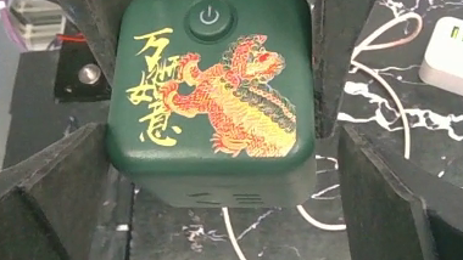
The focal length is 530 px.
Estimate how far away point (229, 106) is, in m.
0.141
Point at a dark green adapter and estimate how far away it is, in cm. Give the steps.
Pixel: (210, 120)
Opposite edges: (113, 99), (313, 96)
Apparent span = √((313 - 113)² + (99 - 96)²) = 200 px
Physical span ≈ 5.5 cm
Distance from the camera = focal length · physical span / apparent span = 530 · 5.5 / 200 = 14.6 cm
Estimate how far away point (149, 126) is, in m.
0.142
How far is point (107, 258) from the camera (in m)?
0.412
